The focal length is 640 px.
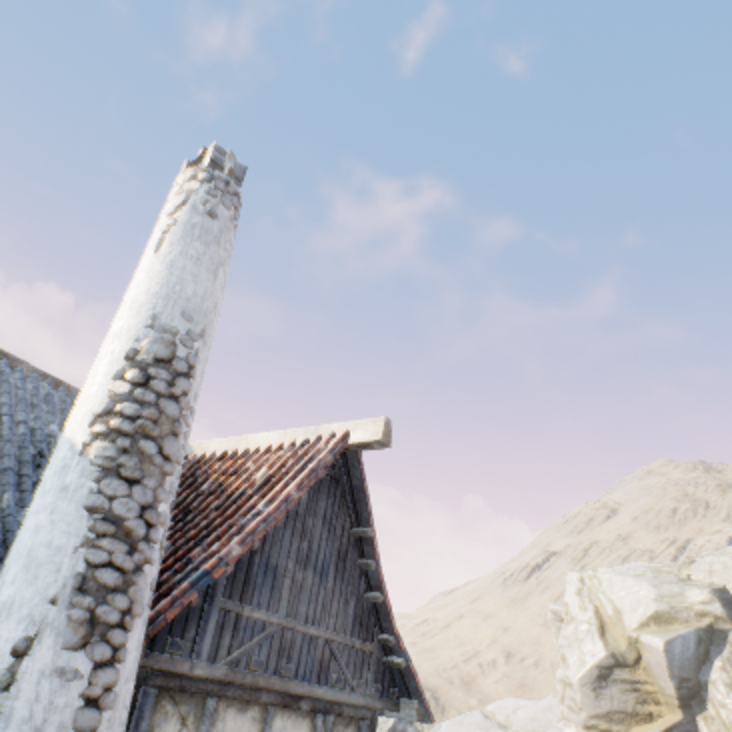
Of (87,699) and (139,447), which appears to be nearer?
(87,699)

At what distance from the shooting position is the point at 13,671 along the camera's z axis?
4.17 meters

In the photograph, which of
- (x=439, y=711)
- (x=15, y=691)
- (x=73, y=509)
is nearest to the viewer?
(x=15, y=691)

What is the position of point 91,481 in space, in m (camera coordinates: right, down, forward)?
(-2.13, 0.90, 4.85)

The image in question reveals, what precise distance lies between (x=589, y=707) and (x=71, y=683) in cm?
3439

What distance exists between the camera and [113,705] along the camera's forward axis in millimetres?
4461

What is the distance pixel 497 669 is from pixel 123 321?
61677mm

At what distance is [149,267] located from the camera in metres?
6.00

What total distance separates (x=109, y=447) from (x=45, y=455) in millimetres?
2259

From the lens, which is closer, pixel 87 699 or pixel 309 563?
pixel 87 699

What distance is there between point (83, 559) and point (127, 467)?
76 cm

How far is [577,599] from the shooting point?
37.1 metres

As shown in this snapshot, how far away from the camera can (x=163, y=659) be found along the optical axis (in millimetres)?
5352

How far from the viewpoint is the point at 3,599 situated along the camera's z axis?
446cm

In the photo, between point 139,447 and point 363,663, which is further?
point 363,663

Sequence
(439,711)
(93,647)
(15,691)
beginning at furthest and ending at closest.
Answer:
(439,711) → (93,647) → (15,691)

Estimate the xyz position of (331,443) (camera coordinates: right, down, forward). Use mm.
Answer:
(-440, 951, 7710)

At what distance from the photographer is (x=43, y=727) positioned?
4075 mm

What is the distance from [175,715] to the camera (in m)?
5.61

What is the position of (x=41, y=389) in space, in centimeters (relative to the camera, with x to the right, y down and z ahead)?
(-397, 30, 769)

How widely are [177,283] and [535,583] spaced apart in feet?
263

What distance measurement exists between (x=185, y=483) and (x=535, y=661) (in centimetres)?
5961

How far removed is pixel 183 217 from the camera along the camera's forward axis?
6281mm
